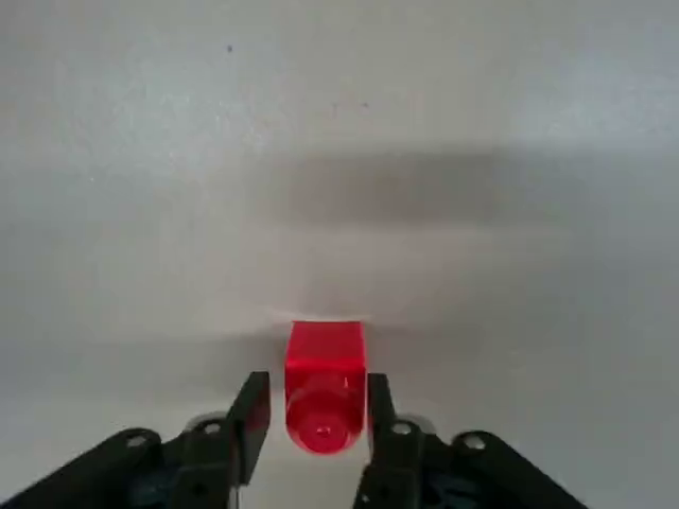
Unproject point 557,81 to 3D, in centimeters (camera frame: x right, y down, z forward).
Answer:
(8.7, -7.2, 16.5)

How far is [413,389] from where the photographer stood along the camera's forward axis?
0.655ft

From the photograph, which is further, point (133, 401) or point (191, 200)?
point (133, 401)

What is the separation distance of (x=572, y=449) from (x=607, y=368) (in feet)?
0.156

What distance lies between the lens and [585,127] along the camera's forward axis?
0.556 feet

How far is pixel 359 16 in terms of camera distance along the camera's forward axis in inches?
6.19

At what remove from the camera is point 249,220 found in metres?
0.177

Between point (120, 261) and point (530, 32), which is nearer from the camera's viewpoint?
point (530, 32)

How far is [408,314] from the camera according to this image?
0.189 meters

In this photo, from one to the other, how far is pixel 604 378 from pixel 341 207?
0.506 ft

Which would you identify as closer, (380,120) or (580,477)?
(380,120)

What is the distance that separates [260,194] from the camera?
6.86 inches

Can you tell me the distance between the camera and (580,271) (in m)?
0.186

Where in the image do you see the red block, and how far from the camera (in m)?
(325, 388), 0.140 m

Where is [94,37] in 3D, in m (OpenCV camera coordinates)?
(-0.095, -0.086, 0.157)

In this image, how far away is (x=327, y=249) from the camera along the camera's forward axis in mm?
181

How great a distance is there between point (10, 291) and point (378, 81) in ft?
0.608

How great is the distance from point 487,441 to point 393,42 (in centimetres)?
14.3
